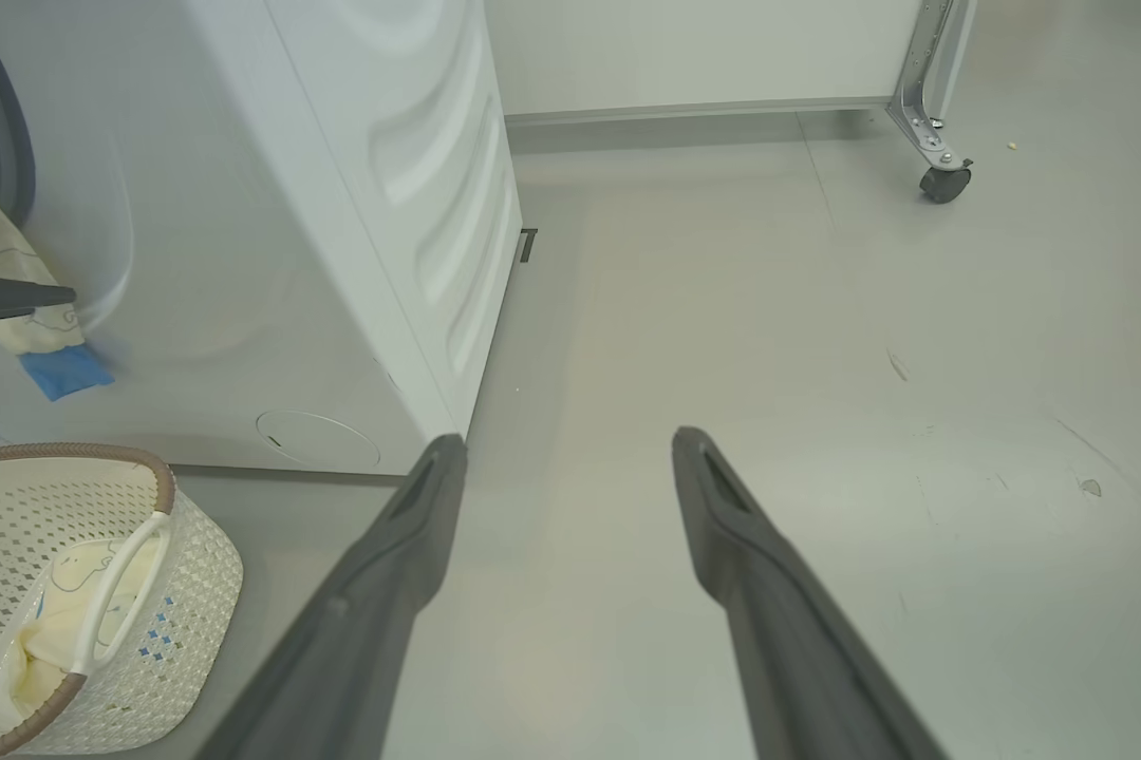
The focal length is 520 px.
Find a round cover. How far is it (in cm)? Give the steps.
Pixel: (315, 437)
Endpoints: (257, 421), (377, 461)
Apparent span = √((377 - 257)² + (461 - 421)²) = 126 px
Real span ≈ 10.9 cm
Distance from the camera = focal length · real span / apparent span = 520 · 10.9 / 126 = 45.0 cm
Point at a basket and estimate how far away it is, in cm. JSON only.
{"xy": [160, 486], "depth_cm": 39.3}
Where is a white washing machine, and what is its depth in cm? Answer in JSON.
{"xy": [317, 264], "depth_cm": 30.2}
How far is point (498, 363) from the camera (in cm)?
62.7
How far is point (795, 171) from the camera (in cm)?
81.8
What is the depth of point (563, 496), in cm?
51.2
